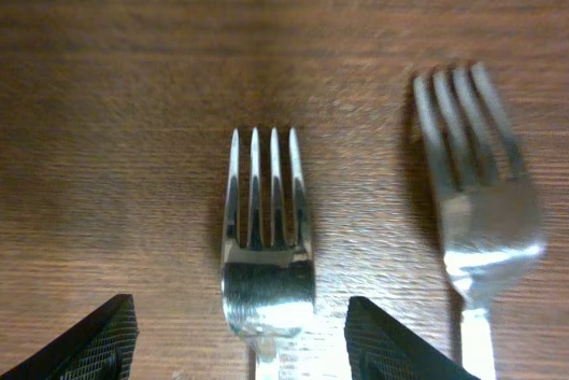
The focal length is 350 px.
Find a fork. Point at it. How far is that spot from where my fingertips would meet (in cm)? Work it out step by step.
Where the fingertips would meet: pixel (236, 313), depth: about 9.5 cm
Fork: pixel (487, 202), depth: about 9.1 cm
Ahead = object depth - fingertip depth = 9.1 - 9.5 = -0.4 cm
Right of the fingertips: about 6.6 cm
Down from the fingertips: about -3.0 cm
Distance = sqrt(ahead^2 + right^2 + down^2) = sqrt((-0.4)^2 + 6.6^2 + (-3.0)^2) = 7.3 cm
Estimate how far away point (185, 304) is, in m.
0.118
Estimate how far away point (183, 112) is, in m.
0.104
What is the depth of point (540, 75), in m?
0.100
